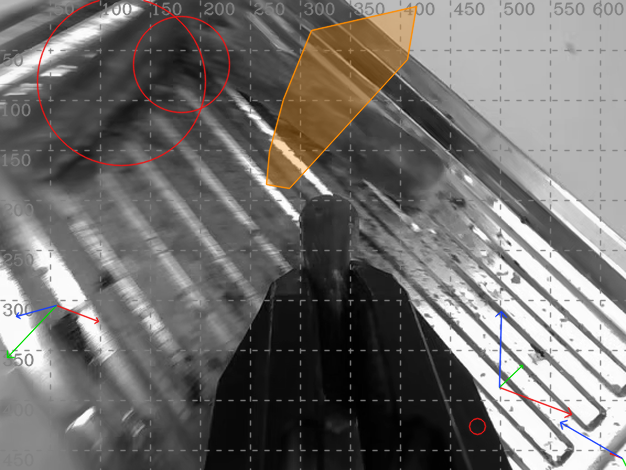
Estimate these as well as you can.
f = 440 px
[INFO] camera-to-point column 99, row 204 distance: 13.6 centimeters
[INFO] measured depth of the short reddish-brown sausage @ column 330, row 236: 9.0 centimeters
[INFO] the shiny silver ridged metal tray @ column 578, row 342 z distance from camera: 12.6 centimeters
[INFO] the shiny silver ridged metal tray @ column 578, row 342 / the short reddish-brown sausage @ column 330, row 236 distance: 8.7 centimeters
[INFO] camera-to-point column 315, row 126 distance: 14.0 centimeters
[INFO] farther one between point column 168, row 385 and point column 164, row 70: point column 164, row 70
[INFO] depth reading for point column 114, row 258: 12.9 centimeters
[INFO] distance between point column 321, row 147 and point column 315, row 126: 0.9 centimeters
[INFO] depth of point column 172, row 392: 11.7 centimeters
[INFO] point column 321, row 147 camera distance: 14.7 centimeters
